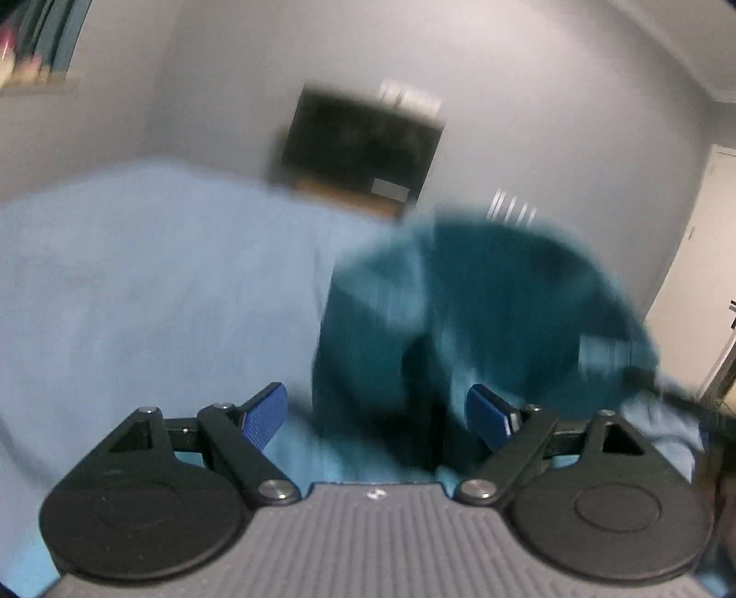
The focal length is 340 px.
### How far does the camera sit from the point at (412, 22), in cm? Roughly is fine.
About 146 centimetres.

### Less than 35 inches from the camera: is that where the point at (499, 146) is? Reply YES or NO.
NO.

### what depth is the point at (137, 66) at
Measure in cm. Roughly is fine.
Somewhere near 127 centimetres.

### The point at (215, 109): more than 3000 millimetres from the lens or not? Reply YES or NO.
NO.

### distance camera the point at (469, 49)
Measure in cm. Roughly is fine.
152 centimetres.

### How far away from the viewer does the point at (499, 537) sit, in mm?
I'd estimate 45 millimetres.

